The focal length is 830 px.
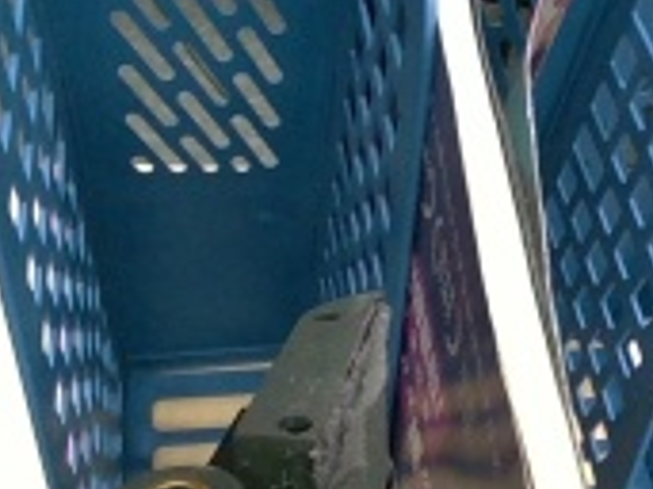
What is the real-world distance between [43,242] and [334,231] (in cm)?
10.4

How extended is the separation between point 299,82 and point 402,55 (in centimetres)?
10.2

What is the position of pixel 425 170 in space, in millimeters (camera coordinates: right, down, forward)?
(21, -15, 174)

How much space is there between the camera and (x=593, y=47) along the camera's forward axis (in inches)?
10.49

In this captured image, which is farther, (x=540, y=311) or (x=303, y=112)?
(x=303, y=112)

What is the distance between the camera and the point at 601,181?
0.873 feet

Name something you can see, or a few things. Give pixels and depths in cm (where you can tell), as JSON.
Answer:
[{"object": "thin magazine", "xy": [479, 437], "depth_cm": 12.9}, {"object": "blue perforated file rack", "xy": [51, 208]}]

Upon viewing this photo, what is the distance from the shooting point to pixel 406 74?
180 mm

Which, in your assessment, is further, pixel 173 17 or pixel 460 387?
pixel 173 17

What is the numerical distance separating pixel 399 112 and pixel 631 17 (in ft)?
0.330

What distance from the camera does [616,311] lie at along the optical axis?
0.261 metres

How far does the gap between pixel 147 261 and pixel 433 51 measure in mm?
207

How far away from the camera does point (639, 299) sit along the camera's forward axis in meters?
0.245

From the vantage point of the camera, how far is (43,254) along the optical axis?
8.66 inches

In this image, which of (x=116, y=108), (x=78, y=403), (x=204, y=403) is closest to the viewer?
(x=78, y=403)

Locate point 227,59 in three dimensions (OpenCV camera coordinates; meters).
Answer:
(-0.029, -0.056, 0.270)

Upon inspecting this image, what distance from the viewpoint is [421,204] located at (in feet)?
0.585

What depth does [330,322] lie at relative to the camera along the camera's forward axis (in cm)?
9.9
